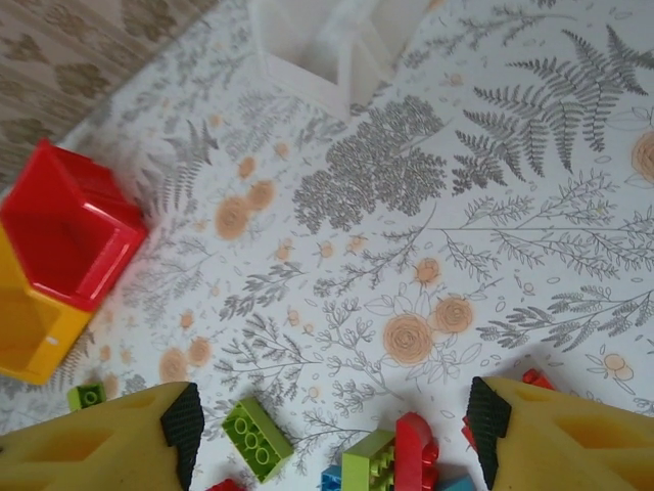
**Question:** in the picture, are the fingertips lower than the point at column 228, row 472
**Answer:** no

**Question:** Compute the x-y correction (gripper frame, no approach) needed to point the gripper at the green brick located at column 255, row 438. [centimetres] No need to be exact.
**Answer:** left 6, down 22

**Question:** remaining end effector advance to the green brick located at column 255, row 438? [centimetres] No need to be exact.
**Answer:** 17

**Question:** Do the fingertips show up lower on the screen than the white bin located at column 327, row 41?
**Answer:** yes

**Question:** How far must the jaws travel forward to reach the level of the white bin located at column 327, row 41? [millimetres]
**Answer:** 378

